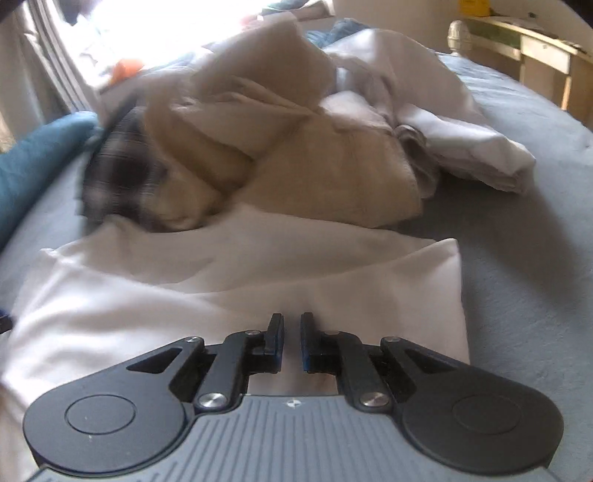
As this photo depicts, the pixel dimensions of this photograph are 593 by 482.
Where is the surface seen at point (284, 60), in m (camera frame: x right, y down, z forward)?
(-0.005, -0.117, 0.139)

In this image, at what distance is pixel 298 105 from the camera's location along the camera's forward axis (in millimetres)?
171

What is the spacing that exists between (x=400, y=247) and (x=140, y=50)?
76.07 inches

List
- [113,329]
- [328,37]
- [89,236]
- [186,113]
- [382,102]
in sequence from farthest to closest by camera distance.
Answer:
[328,37] → [89,236] → [382,102] → [113,329] → [186,113]

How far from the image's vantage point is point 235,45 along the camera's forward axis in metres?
0.132

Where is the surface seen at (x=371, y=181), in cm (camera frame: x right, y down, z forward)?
(5.1, -4.8, 17.3)

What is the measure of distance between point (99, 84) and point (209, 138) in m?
1.779

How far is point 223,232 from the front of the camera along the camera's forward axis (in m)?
0.186

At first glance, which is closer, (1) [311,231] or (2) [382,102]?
(1) [311,231]

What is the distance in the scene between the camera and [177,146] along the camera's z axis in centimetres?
18.7

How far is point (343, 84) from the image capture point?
0.843 ft

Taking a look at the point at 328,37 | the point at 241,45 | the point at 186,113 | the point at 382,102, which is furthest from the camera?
the point at 328,37

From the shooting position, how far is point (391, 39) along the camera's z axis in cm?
24.4

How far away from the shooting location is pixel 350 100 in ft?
0.771

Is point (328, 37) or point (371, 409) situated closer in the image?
point (371, 409)

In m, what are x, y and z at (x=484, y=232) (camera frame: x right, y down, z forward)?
(0.149, -0.017, 0.179)

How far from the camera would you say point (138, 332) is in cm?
17.5

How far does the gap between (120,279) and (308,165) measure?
188 millimetres

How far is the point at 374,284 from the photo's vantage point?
160 millimetres

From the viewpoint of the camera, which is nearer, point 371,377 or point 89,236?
point 371,377

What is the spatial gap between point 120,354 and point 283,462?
0.597 ft

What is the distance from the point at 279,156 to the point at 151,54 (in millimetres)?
1914

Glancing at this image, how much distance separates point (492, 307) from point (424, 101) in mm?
236
